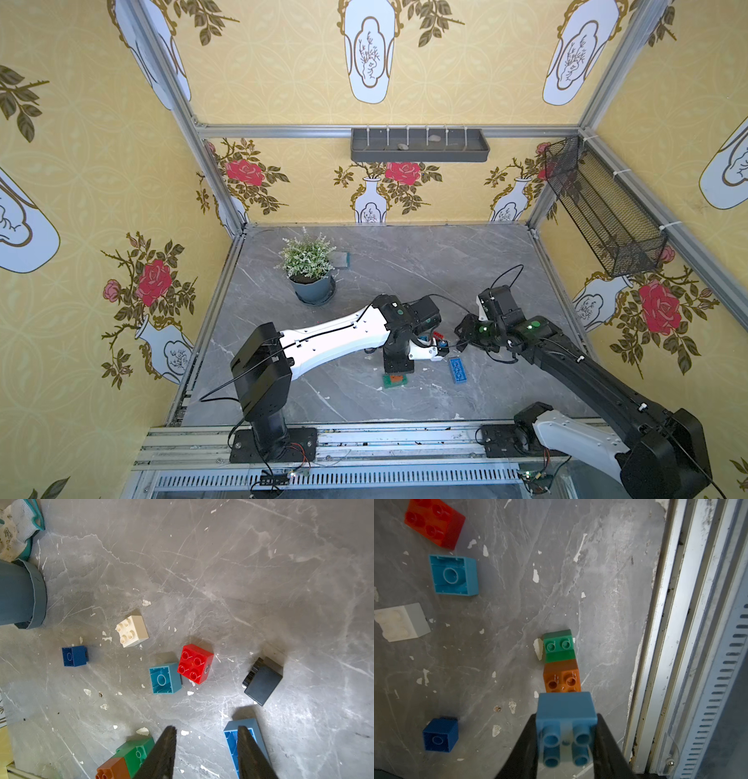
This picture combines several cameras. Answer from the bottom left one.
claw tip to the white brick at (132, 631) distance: 17 centimetres
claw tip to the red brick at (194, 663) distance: 9 centimetres
